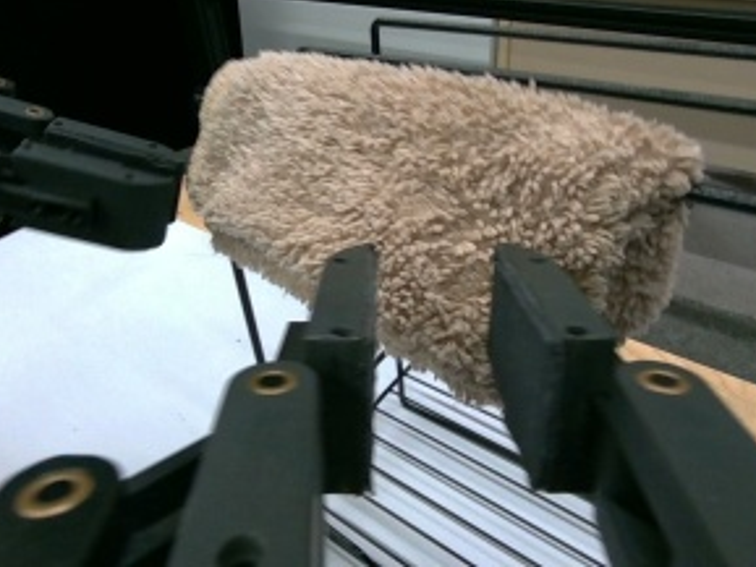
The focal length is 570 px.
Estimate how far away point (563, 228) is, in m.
0.114
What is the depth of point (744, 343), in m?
1.244
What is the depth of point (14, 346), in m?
0.481
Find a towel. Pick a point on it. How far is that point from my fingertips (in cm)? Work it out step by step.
Where the fingertips would meet: pixel (431, 286), depth ~ 11.2 cm
Towel: pixel (435, 163), depth ~ 12.6 cm
Ahead = object depth - fingertip depth = 12.6 - 11.2 = 1.4 cm
Right of the fingertips ~ 0.2 cm
Down from the fingertips ~ -2.6 cm
Straight-line distance = sqrt(ahead**2 + right**2 + down**2) = sqrt(1.4**2 + 0.2**2 + (-2.6)**2) = 3.0 cm
